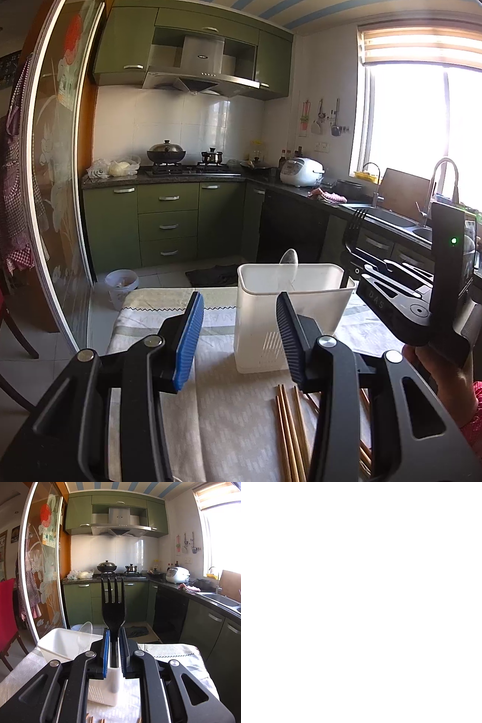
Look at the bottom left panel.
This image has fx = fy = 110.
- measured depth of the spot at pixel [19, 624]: 1.48 m
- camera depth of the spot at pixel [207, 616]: 0.64 m
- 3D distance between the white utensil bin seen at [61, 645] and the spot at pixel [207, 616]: 0.88 m
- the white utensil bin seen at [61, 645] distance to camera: 0.19 m
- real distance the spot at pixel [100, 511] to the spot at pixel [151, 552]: 1.29 m
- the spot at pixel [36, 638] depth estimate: 0.72 m
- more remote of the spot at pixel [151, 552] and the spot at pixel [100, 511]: the spot at pixel [151, 552]
